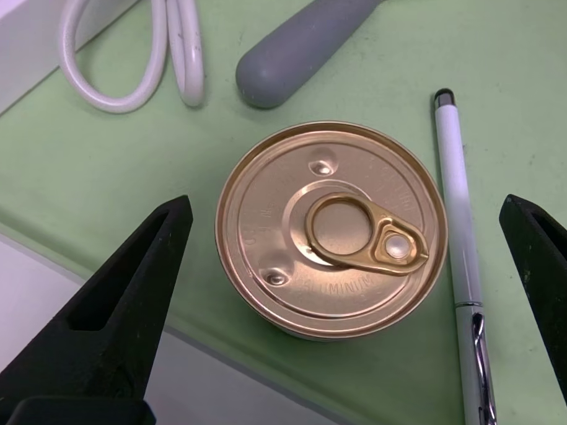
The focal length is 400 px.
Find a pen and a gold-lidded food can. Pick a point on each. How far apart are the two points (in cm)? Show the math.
Pen: pixel (470, 321), depth ≈ 13.7 cm
Gold-lidded food can: pixel (333, 219), depth ≈ 11.8 cm
Gap across the image ≈ 5.9 cm
Depth gap = 13.7 − 11.8 = 1.9 cm
Total distance = √(gap across the image² + depth gap²) = √(5.9² + 1.9²) = 6.2 cm
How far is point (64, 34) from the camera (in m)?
0.153
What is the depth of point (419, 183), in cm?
12.2
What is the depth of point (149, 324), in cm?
8.7
